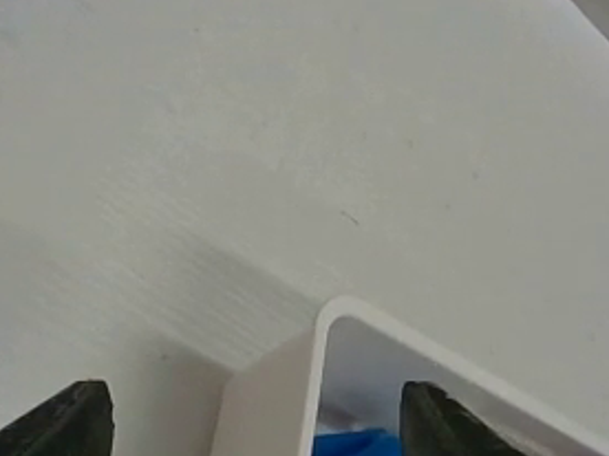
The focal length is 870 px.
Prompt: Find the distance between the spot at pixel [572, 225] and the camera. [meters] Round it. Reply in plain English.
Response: The spot at pixel [572, 225] sits 0.48 meters from the camera.

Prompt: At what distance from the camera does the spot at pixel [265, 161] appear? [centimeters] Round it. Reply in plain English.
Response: The distance between the lens and the spot at pixel [265, 161] is 34 centimeters.

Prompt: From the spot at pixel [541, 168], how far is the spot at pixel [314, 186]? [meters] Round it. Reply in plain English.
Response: Going straight from the spot at pixel [541, 168] to the spot at pixel [314, 186] covers 0.18 meters.

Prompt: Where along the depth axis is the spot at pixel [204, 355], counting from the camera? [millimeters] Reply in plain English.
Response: The distance between the lens and the spot at pixel [204, 355] is 288 millimeters.

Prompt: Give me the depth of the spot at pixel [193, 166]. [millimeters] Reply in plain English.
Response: The range from the camera to the spot at pixel [193, 166] is 315 millimeters.

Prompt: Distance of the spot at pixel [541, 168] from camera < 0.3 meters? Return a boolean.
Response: False

